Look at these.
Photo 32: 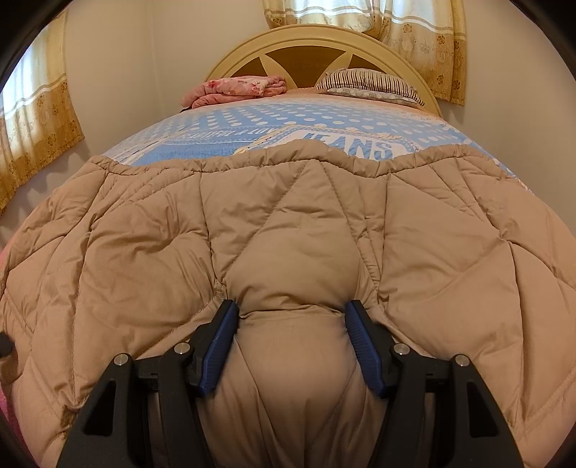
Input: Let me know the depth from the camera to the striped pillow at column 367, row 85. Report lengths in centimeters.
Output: 98.7 cm
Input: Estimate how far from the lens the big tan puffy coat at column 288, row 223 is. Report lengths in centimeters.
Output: 13.2 cm
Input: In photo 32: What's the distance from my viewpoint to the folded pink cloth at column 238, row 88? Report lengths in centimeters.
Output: 96.4 cm
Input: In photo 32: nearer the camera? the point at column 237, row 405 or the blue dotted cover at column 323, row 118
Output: the point at column 237, row 405
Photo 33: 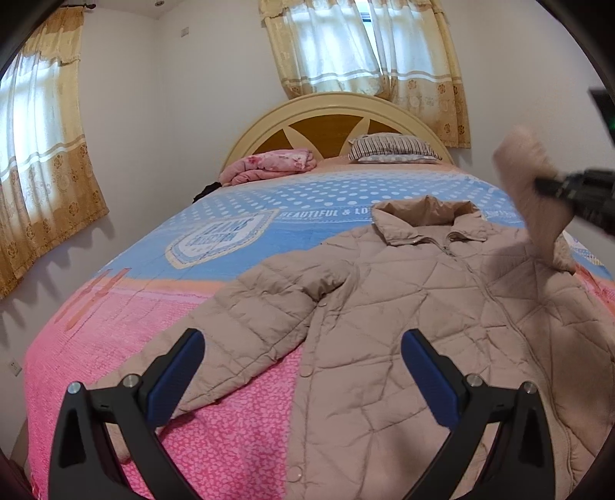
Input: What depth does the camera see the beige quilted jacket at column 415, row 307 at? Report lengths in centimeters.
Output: 24.2 cm
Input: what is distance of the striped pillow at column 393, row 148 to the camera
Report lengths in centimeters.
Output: 127.3 cm
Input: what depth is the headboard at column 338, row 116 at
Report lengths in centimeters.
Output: 144.5 cm
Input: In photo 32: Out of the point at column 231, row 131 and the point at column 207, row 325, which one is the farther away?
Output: the point at column 231, row 131
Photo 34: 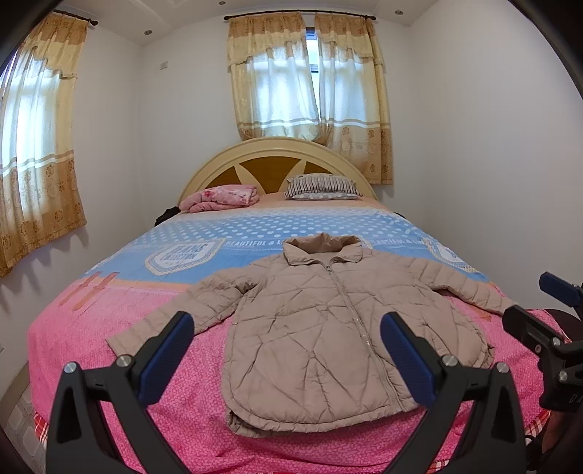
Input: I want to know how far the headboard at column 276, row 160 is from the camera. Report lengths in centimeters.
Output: 186.3 cm
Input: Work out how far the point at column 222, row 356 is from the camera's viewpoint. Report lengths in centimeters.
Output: 35.7 cm
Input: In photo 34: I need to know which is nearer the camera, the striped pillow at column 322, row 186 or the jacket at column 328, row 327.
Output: the jacket
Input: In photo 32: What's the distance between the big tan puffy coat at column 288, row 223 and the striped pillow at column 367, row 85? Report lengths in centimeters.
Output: 134.1 cm
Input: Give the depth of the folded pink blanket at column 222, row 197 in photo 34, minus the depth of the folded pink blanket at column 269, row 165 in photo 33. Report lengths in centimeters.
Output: 25.5 cm
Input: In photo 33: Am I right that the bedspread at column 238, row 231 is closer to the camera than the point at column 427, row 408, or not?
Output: no
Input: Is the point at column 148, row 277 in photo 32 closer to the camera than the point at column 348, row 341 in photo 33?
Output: yes
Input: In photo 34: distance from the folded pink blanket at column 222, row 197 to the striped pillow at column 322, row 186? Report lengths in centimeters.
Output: 76.9 cm
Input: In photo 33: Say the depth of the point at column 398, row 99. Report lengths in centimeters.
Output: 133.3 cm
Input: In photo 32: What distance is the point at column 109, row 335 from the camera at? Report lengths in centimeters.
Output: 7.6 cm
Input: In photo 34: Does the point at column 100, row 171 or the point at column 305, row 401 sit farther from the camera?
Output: the point at column 100, row 171
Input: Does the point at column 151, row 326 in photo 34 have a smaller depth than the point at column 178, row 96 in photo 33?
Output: yes
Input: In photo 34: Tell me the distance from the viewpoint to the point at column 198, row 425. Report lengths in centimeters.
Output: 23.2 cm
